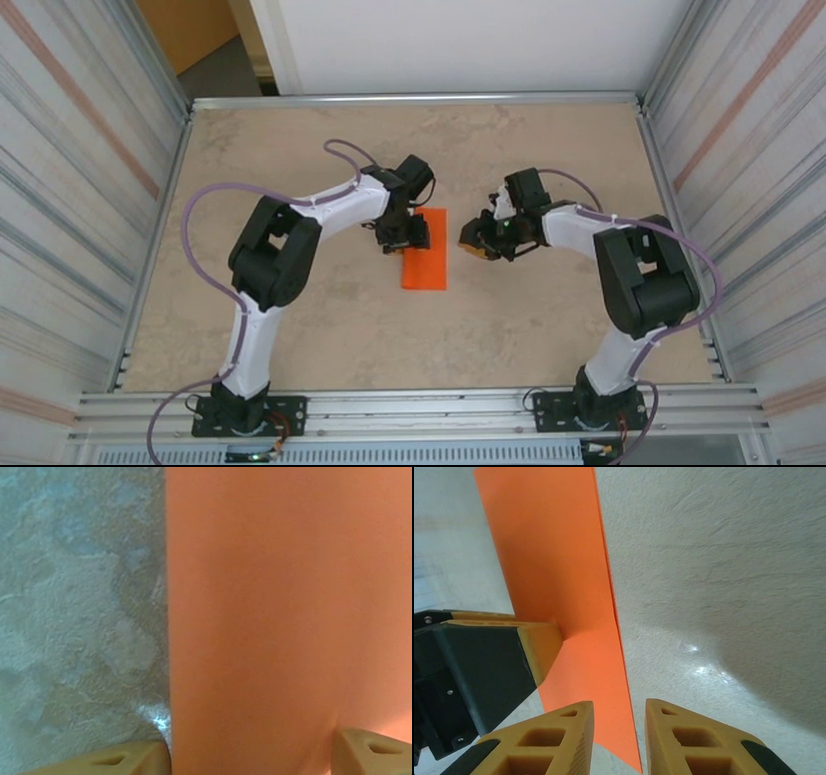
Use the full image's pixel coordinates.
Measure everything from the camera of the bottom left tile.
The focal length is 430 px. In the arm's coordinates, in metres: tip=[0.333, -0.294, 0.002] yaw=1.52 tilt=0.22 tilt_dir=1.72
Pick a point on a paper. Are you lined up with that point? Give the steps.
Paper: pixel (352, 531)
Spot straight below the gripper: (241, 748)
Error right in the picture ≈ 0.020 m
Error up in the picture ≈ 0.048 m
Picture right, in the arm's axes = (cos(yaw), sin(yaw)) = (cos(1.52), sin(1.52)) = (0.051, 0.999)
Picture up, in the arm's axes = (-sin(yaw), cos(yaw)) = (-0.999, 0.051)
Move = error right * picture right + error up * picture up = 0.020 * (0.051, 0.999) + 0.048 * (-0.999, 0.051) = (-0.047, 0.022) m
Target = tip + move = (0.333, -0.294) + (-0.047, 0.022) = (0.286, -0.272) m
Length of the move = sqrt((-0.047)^2 + 0.022^2) = 0.052 m
Lined up (within 0.02 m)? 0.052 >= 0.02, so no
